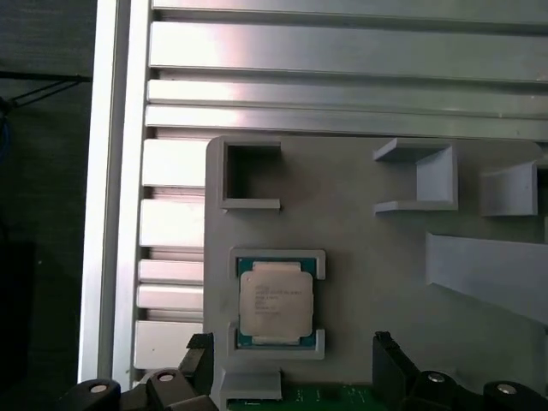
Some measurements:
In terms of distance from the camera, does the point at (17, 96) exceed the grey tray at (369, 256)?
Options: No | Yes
Yes

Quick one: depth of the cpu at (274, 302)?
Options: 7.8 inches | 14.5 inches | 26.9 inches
7.8 inches

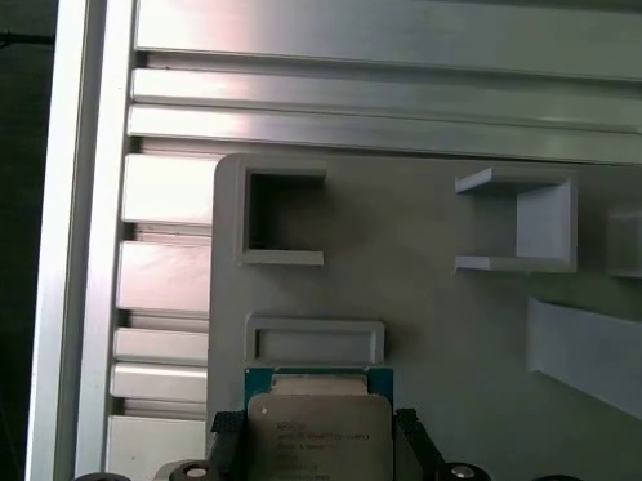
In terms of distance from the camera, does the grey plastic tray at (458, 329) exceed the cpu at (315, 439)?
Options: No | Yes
Yes

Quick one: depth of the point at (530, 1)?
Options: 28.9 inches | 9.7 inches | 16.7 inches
9.7 inches

